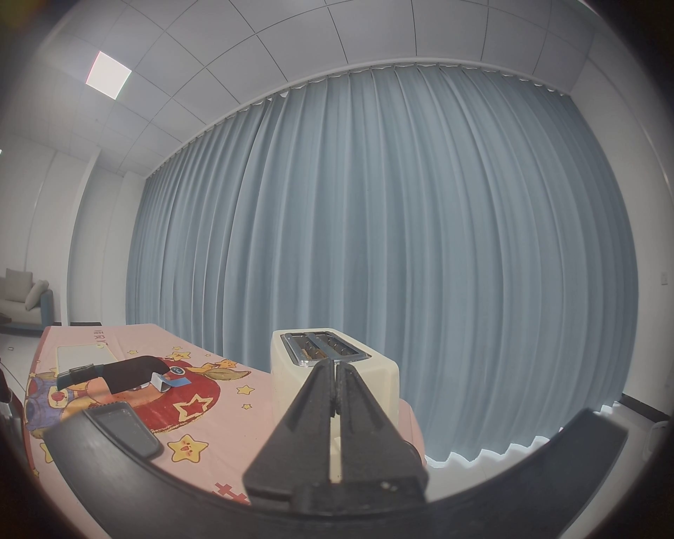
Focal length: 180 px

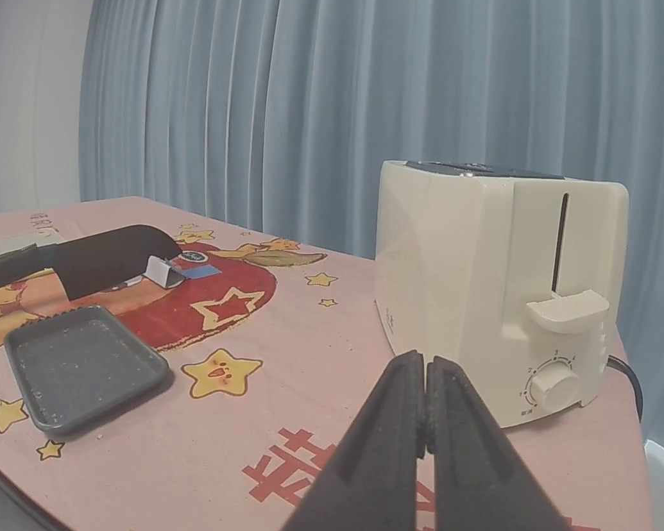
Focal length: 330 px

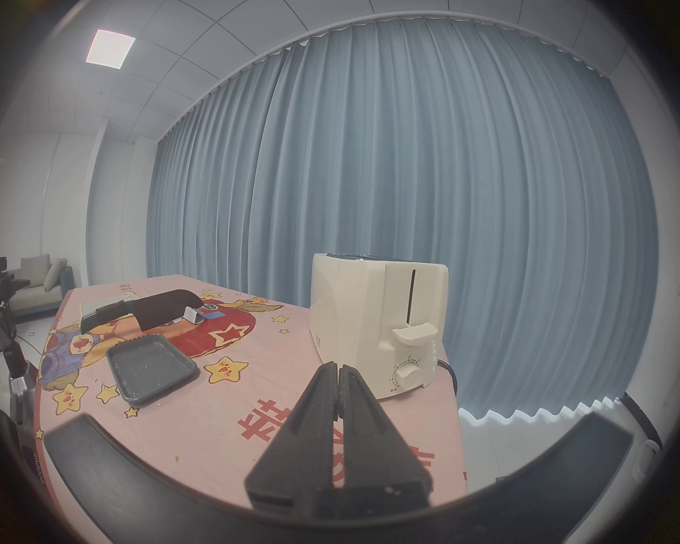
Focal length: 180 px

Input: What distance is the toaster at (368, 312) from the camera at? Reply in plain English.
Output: Around 0.16 meters.
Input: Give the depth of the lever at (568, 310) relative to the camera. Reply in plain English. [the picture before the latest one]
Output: Roughly 0.14 meters from the viewpoint.
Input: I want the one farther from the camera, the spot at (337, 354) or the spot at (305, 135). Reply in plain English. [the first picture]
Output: The more distant is the spot at (305, 135).
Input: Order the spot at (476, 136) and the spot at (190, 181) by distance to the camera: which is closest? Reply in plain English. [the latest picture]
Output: The spot at (476, 136) is nearer the lens.
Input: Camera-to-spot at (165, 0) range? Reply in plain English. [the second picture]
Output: I'd say 1.57 meters.
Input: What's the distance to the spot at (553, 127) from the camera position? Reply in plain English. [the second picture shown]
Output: Around 0.63 meters.
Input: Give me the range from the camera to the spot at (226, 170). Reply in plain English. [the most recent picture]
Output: About 1.25 meters.
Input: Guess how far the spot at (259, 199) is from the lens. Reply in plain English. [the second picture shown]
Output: Around 1.32 meters.
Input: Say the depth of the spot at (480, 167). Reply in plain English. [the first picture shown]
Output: Estimated at 0.74 meters.
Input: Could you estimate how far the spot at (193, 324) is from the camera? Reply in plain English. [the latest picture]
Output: The spot at (193, 324) sits about 0.32 meters away.
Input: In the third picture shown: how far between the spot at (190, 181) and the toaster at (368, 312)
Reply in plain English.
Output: roughly 2.32 meters
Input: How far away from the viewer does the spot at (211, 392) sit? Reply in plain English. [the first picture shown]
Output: Somewhere near 0.29 meters.
